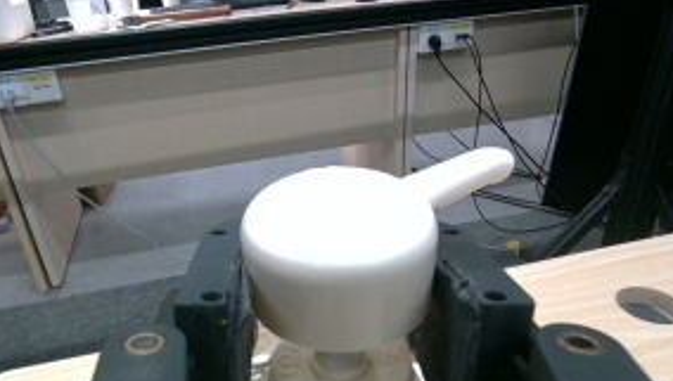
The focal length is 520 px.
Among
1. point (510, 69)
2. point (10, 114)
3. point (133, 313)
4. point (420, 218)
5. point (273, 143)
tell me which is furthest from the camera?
point (510, 69)

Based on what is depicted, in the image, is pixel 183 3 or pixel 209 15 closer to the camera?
pixel 209 15

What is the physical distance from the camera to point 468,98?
172.7 centimetres

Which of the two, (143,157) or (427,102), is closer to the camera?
(143,157)

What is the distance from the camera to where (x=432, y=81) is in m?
1.668

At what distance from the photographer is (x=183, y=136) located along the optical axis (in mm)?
1453

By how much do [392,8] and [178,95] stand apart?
65.2 centimetres

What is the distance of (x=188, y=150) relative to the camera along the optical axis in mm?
1475

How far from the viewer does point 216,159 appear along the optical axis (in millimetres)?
1517

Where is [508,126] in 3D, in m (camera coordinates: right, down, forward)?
(0.574, -0.213, 1.811)

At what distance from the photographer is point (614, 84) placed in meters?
1.384

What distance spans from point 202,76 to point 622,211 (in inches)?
47.27

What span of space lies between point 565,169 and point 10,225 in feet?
6.376

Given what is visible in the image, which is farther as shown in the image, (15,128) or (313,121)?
(313,121)

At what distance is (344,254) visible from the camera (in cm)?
7.8

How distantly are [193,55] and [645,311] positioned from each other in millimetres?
1227

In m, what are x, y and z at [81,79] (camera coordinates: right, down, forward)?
(-0.666, -0.292, 1.304)

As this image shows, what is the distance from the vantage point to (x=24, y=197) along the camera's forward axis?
53.99 inches

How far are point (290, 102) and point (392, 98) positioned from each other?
1.094ft

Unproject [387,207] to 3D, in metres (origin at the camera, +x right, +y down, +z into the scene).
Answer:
(0.008, 0.003, 0.089)

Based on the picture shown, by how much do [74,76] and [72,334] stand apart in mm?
698

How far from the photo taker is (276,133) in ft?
5.093

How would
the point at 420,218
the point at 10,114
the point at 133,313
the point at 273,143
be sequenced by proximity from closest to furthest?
the point at 420,218 < the point at 10,114 < the point at 133,313 < the point at 273,143
